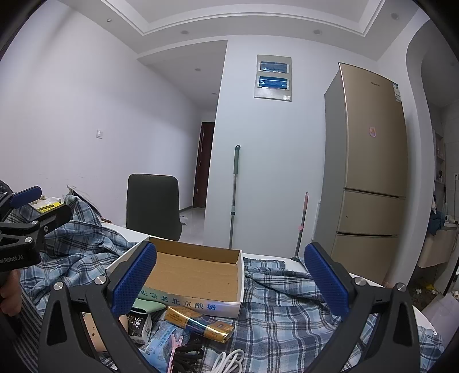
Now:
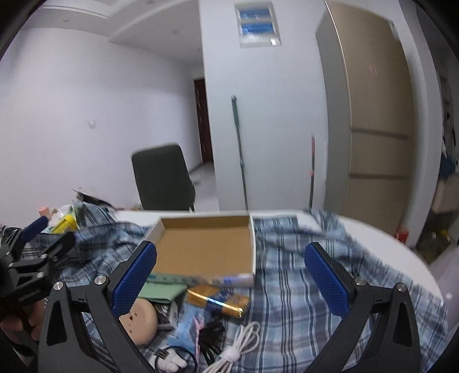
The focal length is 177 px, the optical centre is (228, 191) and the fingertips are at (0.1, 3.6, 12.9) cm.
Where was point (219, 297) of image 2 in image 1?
[202, 320]
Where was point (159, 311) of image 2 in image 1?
[131, 322]
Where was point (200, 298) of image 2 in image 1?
[181, 316]
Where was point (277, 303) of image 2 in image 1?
[263, 335]
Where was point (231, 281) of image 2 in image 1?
[215, 307]
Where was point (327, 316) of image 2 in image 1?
[317, 349]
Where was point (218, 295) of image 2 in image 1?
[200, 318]
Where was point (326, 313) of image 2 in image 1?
[316, 347]
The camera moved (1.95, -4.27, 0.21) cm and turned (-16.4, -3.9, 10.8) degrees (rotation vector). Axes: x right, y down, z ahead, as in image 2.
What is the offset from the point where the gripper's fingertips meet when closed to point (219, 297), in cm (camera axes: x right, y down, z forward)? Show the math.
In image 1: (202, 320)
Lens distortion: too large to triangulate
Depth ≈ 22.4 cm
Right of the camera ≈ -1.3 cm
Down from the camera ≈ 15.5 cm
Offset = (right, down, depth) - fingertips = (-1.3, 15.5, 22.4) - (0.1, 3.6, 12.9) = (-1.4, 11.9, 9.5) cm
Would closing now pinch that exact spot? no
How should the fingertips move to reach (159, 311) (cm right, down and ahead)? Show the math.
In image 1: (131, 322)
Lens distortion: too large to triangulate
Depth ≈ 20.4 cm
Right of the camera ≈ -10.4 cm
Down from the camera ≈ 18.0 cm
Offset = (right, down, depth) - fingertips = (-10.4, 18.0, 20.4) - (0.1, 3.6, 12.9) = (-10.5, 14.4, 7.5) cm
Would closing now pinch that exact spot? no
